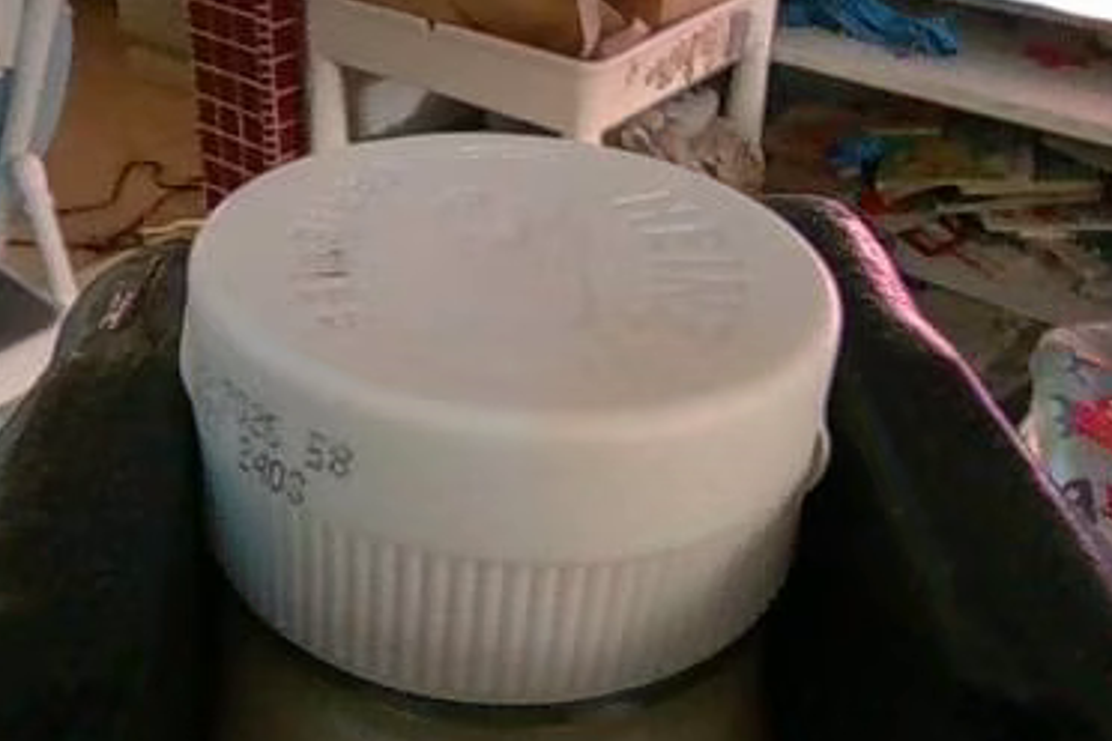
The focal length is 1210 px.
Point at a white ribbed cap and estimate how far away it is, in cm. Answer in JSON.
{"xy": [506, 377], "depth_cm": 6.0}
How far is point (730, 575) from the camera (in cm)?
6.4
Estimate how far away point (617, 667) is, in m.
0.063
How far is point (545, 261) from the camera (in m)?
0.071
